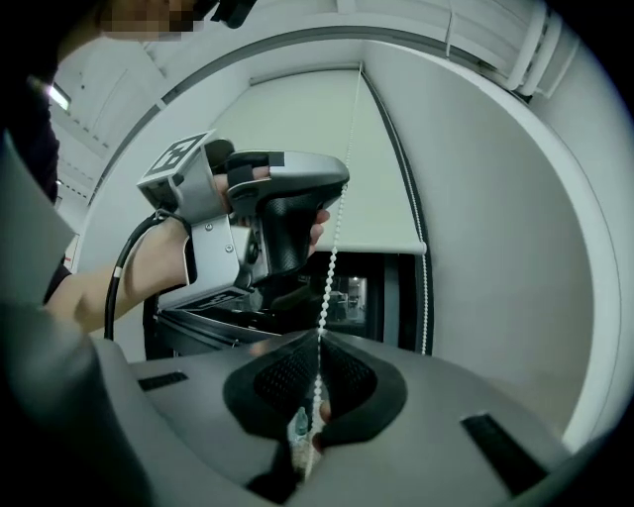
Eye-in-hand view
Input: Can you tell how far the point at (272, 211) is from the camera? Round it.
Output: The camera is 14 cm from the point at (272, 211).
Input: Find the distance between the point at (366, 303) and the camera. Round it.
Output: That's 29 cm.
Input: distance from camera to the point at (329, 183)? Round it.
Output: Approximately 14 cm.
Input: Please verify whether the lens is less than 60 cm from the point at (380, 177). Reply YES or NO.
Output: YES
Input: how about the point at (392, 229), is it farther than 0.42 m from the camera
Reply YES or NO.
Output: NO
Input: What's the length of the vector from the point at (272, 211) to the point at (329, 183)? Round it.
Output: They're about 6 cm apart.
